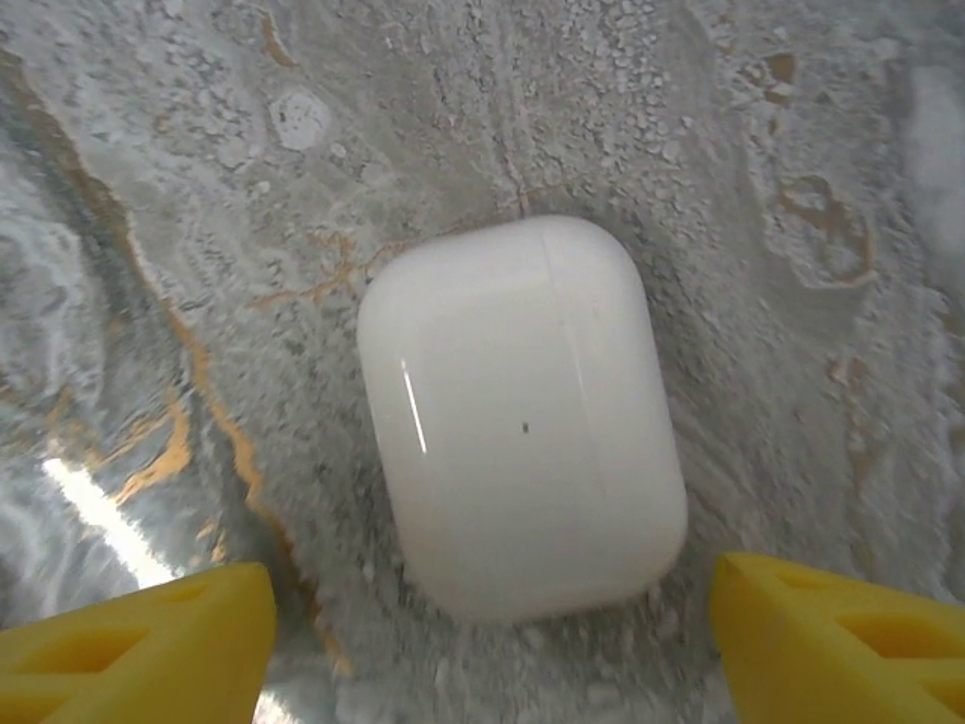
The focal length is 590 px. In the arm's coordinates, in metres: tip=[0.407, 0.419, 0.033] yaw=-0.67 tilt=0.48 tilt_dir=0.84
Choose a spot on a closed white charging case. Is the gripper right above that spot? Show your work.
Closed white charging case: pixel (522, 414)
Where the gripper would land: (491, 585)
Error right in the image ~ 0.005 m
Error up in the image ~ 0.028 m
Image right, in the arm's axes = (cos(yaw), sin(yaw)) = (cos(-0.67), sin(-0.67)) = (0.784, -0.621)
Image up, in the arm's axes = (-sin(yaw), cos(yaw)) = (0.621, 0.784)
Move = error right * image right + error up * image up = 0.005 * (0.784, -0.621) + 0.028 * (0.621, 0.784) = (0.021, 0.019) m
New position = tip + move = (0.407, 0.419) + (0.021, 0.019) = (0.428, 0.438) m
Distance to move = sqrt(0.021**2 + 0.019**2) = 0.028 m
Lined up (within 0.02 m)? 0.028 >= 0.02, so no
